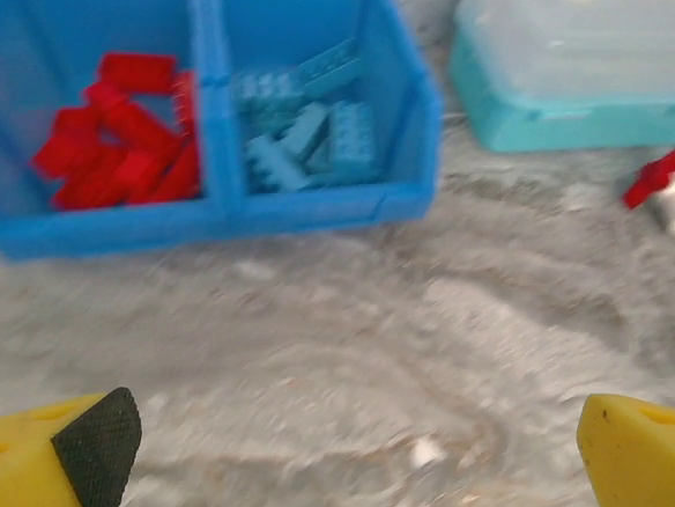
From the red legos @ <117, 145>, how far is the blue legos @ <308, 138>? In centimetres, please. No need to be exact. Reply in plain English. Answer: Between the red legos @ <117, 145> and the blue legos @ <308, 138>, the distance is 16 cm.
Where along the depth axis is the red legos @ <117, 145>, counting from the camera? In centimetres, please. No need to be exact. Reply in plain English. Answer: Relative to the camera, the red legos @ <117, 145> sits at a depth of 39 cm.
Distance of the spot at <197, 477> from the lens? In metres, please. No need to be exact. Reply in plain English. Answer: Relative to the camera, the spot at <197, 477> sits at a depth of 0.28 m.
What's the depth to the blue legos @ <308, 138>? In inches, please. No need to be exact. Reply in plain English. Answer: In this image, the depth of the blue legos @ <308, 138> is roughly 15 in.
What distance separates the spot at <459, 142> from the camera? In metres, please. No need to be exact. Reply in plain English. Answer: In this image, the depth of the spot at <459, 142> is roughly 0.45 m.
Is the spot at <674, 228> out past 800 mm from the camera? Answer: no
